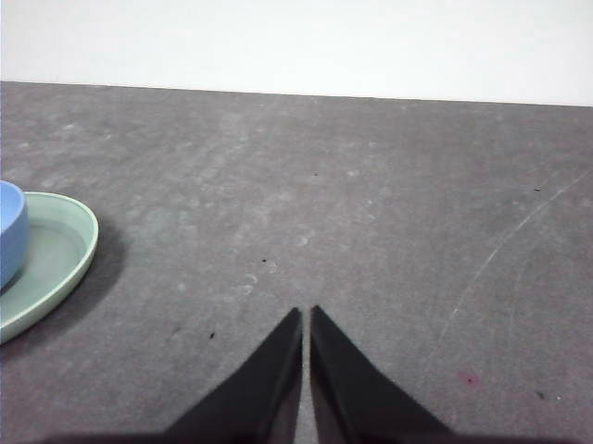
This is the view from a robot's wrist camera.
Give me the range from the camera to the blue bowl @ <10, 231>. About 10.6 inches from the camera.
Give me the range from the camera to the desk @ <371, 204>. About 15.9 inches from the camera.
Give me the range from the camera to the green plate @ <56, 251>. About 13.3 inches from the camera.
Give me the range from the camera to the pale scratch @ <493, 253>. About 13.3 inches from the camera.
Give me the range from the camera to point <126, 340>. About 10.6 inches from the camera.
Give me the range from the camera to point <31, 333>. About 10.8 inches from the camera.
